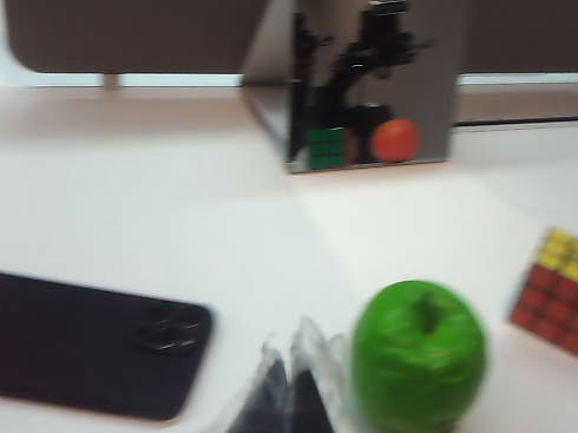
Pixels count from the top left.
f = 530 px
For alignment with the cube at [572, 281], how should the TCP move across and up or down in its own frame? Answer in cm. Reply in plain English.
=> To line the gripper up with the cube at [572, 281] in its own frame, it should move 16.5 centimeters to the right and 16.4 centimeters down.
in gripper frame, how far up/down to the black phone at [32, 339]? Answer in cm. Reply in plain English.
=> You'd move 15.8 centimeters down.
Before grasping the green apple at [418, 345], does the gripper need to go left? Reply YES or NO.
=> NO
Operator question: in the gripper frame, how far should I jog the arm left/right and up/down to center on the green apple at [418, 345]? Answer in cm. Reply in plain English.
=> The gripper should go 4.8 centimeters to the right and 13.6 centimeters down.
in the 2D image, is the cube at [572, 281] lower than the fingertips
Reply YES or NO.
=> NO.
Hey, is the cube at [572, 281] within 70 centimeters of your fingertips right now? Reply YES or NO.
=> YES
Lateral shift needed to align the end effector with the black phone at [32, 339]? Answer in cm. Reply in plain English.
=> Just about 17.1 centimeters to the left.
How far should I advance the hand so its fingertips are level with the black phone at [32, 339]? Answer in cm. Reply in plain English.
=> 16.0 centimeters forward.
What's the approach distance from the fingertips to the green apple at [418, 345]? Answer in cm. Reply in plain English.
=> 13.6 centimeters along the approach axis.
